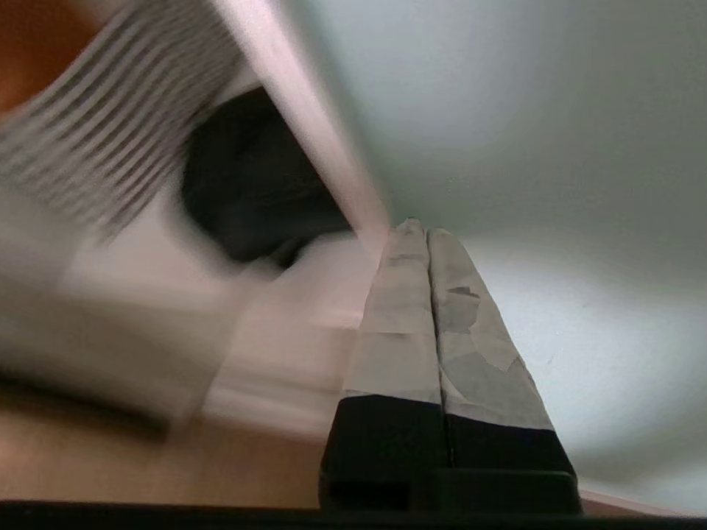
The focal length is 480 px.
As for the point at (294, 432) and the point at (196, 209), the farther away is the point at (294, 432).
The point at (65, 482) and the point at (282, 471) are fifty-nine centimetres apart.
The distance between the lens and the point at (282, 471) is one hundred two centimetres.
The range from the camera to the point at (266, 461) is one hundred five centimetres.
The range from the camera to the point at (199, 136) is sixty-six centimetres.
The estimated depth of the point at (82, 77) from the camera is fifty-seven centimetres.
